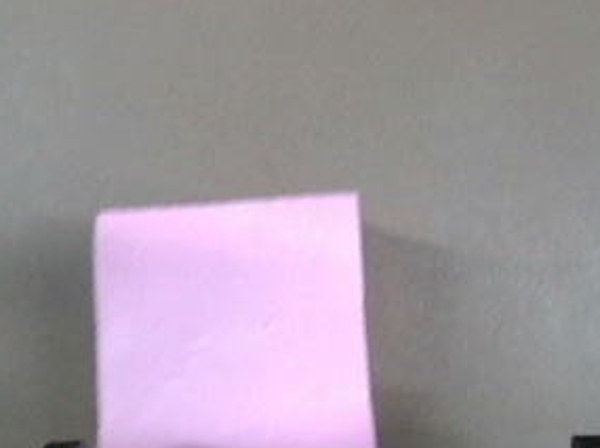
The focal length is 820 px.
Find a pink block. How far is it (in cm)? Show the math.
Location: (230, 301)
Edges: (98, 360), (365, 340)
Span in pixels = sqrt((365 - 98)^2 + (360 - 340)^2) = 268 px
Real span: about 5.9 cm
Distance = focal length * real span / span in pixels = 820 * 5.9 / 268 = 18.1 cm
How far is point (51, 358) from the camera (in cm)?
23.3
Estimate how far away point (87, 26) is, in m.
0.25
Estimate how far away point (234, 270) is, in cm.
18.4
